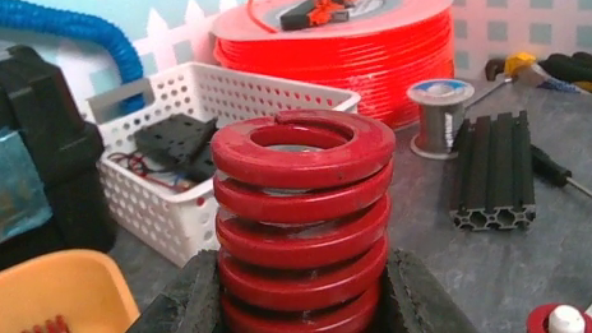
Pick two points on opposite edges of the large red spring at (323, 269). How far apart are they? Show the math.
True span: about 2.7 cm
Opposite edges: (220, 269), (383, 269)
Span in pixels = 383 - 220 = 163 px
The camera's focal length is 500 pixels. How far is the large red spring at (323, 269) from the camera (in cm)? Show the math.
Depth = focal length * true span / span in pixels = 500 * 2.7 / 163 = 8.3 cm
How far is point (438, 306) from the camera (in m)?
0.072
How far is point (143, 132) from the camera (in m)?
0.603
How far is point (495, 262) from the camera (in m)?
0.354
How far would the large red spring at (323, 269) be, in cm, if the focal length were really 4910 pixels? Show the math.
Depth = focal length * true span / span in pixels = 4910 * 2.7 / 163 = 81.3 cm
